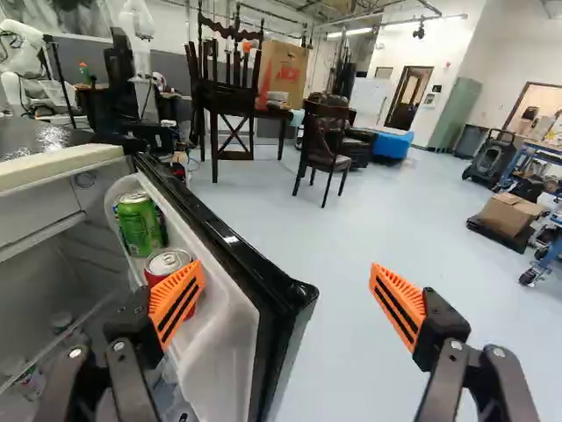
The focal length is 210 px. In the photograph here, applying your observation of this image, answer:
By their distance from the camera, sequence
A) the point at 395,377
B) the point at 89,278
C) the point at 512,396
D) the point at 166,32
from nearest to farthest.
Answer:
the point at 512,396 → the point at 89,278 → the point at 395,377 → the point at 166,32

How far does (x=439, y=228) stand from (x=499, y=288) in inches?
31.03

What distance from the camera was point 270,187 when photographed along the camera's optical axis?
2.343 metres

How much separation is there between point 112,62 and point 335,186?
2.578 meters

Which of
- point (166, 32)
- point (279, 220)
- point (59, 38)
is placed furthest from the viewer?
point (166, 32)

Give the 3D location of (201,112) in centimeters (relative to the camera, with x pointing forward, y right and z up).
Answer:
(234.7, -99.5, 120.9)

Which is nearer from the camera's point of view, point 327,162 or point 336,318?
point 336,318

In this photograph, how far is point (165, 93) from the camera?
2.330 meters

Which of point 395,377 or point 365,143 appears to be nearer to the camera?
point 395,377

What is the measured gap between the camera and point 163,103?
2.284 m

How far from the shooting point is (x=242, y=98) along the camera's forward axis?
1911 mm

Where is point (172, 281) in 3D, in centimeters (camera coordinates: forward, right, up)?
(14.5, -8.2, -4.3)

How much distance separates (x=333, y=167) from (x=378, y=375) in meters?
1.558

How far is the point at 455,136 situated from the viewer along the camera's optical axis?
6343 millimetres

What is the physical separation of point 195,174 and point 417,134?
21.814 feet

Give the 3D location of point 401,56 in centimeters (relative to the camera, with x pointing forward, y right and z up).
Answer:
(621.2, 336.7, 490.0)

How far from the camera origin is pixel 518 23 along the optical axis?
4.737 metres

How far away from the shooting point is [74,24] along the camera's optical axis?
2570 millimetres

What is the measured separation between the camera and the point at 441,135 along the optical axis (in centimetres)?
609.4

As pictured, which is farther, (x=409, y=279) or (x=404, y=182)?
(x=404, y=182)

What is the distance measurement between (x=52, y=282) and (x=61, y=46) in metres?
3.214

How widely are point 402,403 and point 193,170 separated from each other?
2597 millimetres

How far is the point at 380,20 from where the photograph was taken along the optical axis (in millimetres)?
6301
